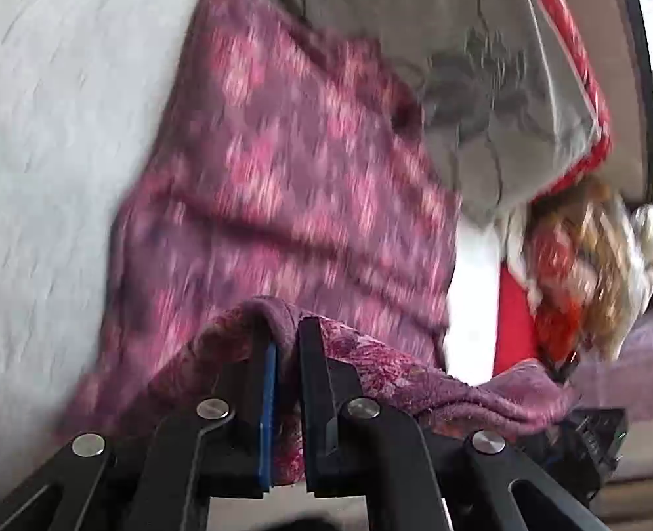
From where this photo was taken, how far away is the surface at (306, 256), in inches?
about 11.4 inches
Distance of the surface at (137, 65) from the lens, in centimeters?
about 21.5 centimeters
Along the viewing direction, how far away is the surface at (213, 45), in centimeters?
about 23.0 centimeters
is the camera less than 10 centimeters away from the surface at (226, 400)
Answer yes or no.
yes
